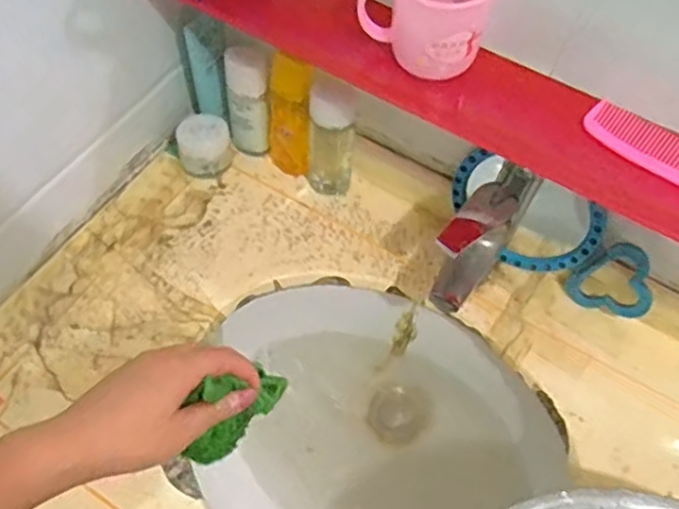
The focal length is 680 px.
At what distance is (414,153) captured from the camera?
754mm

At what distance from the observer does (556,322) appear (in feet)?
2.40

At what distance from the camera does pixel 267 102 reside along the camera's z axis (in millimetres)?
770

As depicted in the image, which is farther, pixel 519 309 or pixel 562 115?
pixel 519 309

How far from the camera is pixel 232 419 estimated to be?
1.575 feet

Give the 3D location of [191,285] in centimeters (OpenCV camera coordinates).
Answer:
(-16.1, 3.4, 73.3)

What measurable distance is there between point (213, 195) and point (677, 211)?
1.612ft

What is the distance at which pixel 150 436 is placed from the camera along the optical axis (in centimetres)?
41.3

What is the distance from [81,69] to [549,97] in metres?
0.45

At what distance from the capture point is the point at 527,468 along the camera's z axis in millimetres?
766

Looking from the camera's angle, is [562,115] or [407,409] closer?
[562,115]

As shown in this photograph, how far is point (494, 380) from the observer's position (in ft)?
2.67

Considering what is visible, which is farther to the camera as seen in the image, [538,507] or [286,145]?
[286,145]

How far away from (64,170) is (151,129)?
0.13 metres

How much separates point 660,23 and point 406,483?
533mm

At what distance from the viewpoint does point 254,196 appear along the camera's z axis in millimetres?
807

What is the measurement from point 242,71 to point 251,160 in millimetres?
128

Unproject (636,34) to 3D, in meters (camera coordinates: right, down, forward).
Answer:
(0.245, -0.182, 0.564)

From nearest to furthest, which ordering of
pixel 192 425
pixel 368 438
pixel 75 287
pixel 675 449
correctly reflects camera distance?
pixel 192 425, pixel 675 449, pixel 75 287, pixel 368 438

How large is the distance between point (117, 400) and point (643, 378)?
1.746 feet

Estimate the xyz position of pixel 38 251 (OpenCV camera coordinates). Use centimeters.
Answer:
(-32.4, -0.3, 72.6)

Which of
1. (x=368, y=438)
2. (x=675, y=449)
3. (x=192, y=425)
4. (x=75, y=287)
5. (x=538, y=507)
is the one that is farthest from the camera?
(x=368, y=438)

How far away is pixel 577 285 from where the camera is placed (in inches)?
28.96
